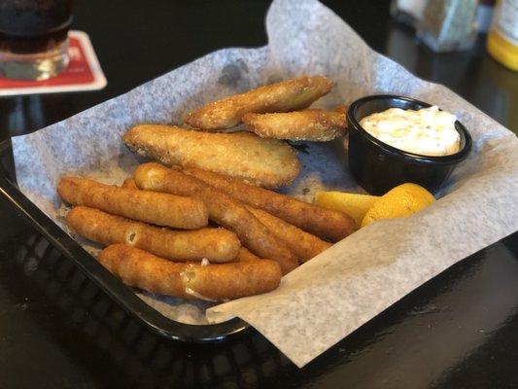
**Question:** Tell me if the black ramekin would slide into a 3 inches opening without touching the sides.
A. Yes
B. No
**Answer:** A

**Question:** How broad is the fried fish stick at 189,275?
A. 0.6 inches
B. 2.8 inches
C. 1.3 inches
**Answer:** A

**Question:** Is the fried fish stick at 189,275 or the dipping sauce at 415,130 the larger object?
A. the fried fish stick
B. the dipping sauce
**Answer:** A

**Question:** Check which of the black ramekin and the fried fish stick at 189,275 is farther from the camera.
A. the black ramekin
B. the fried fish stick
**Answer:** A

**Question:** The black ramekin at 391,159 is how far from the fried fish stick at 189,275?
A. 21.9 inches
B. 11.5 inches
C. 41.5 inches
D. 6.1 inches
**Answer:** D

